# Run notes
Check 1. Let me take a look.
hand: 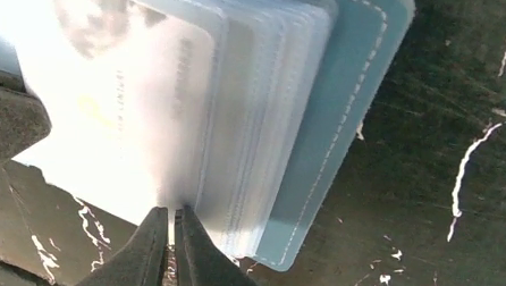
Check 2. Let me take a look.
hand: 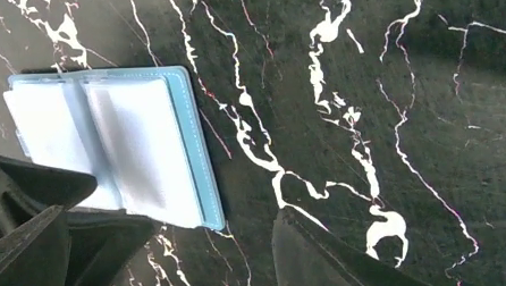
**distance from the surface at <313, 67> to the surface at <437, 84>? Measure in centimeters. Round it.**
Looks like 5 centimetres.

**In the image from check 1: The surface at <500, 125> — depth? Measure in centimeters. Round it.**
Approximately 11 centimetres.

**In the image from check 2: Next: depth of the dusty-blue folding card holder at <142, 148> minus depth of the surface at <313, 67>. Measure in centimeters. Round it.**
6 centimetres more distance.

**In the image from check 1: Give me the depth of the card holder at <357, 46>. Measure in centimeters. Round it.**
11 centimetres, roughly.

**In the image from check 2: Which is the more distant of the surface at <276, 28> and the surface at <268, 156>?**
the surface at <268, 156>

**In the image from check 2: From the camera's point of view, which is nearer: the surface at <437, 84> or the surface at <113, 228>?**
Should be the surface at <437, 84>.

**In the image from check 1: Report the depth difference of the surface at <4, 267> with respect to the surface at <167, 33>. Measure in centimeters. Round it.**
Estimated 17 centimetres.

